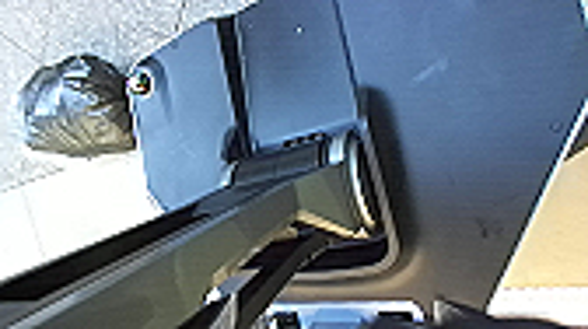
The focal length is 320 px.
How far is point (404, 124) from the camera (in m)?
0.37
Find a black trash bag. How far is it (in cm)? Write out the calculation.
Position in the image: (75, 99)
Edges: (66, 61), (83, 154)
Apparent size = √((83 - 66)² + (154 - 61)²) = 95 px
Actual size ≈ 22.0 cm
Depth = focal length × actual size / apparent size = 320 × 22.0 / 95 = 74.1 cm
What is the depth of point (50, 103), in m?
0.71
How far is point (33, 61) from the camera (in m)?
1.16
